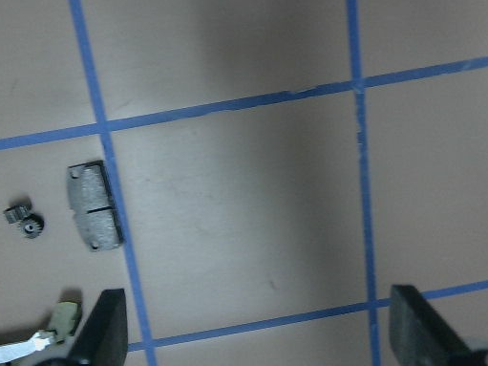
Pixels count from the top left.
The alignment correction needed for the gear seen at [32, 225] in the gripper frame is 8 inches left and 2 inches down.
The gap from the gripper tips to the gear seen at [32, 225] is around 13 inches.
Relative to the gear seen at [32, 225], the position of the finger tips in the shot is lower.
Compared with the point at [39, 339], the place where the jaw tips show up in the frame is higher.
